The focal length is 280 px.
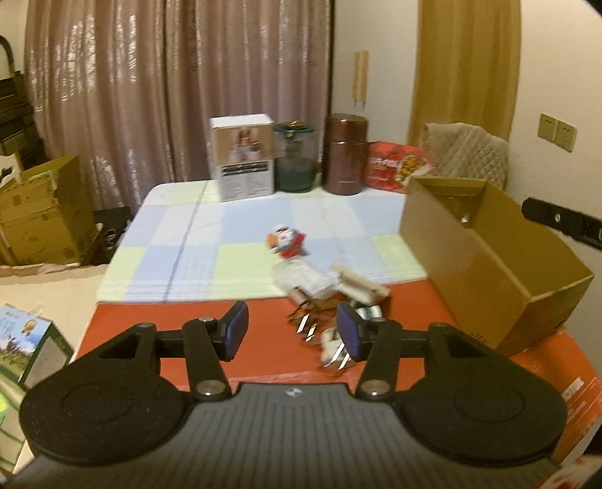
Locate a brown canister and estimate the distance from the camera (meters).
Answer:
[345, 154], 0.651 meters

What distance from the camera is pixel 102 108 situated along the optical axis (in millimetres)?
1185

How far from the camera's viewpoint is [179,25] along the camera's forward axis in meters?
1.011

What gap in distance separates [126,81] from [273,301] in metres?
1.492

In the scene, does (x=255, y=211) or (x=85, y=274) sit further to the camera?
(x=85, y=274)

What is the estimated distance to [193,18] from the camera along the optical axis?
1.041m

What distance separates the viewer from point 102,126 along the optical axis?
4.083 ft

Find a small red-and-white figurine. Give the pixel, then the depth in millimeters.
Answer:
[287, 242], 470 millimeters

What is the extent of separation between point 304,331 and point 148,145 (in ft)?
4.898

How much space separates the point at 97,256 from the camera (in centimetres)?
109.8

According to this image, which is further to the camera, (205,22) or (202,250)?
(205,22)

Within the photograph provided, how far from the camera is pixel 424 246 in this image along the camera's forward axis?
455mm

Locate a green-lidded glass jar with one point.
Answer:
[294,158]

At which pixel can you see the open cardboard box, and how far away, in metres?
[489, 256], 0.286 metres

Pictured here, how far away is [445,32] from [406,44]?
0.451 ft

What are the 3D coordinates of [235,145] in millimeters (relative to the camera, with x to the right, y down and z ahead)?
(-128, -207, 587)

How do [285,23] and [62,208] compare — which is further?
[285,23]

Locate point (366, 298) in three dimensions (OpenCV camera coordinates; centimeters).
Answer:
(9.6, 7.8, 36.0)

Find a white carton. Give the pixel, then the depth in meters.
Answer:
[243,158], 0.612 meters

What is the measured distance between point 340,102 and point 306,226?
100.3 cm

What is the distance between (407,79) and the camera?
720 millimetres

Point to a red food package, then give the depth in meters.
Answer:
(399,167), 0.701 meters

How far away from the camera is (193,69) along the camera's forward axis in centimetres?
119.8
